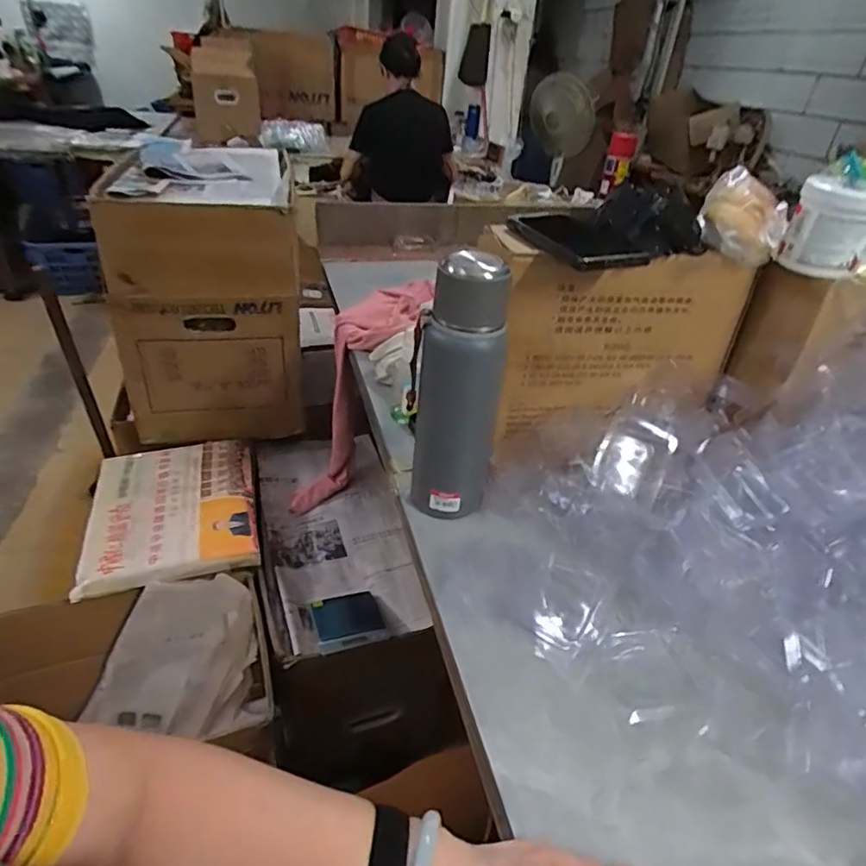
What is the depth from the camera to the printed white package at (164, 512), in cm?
104.3
